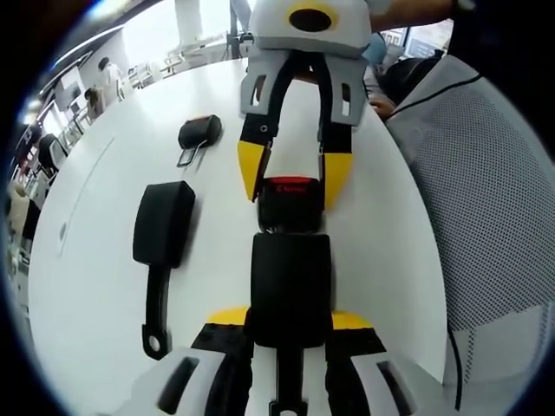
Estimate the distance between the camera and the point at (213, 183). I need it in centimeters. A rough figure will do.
17 cm

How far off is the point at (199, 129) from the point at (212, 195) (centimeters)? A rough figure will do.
9 cm

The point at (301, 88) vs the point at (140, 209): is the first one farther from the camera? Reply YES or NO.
YES

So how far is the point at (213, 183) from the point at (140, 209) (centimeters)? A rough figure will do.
8 cm

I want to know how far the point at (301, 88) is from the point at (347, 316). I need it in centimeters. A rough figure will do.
36 cm

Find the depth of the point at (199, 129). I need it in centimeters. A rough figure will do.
18 cm

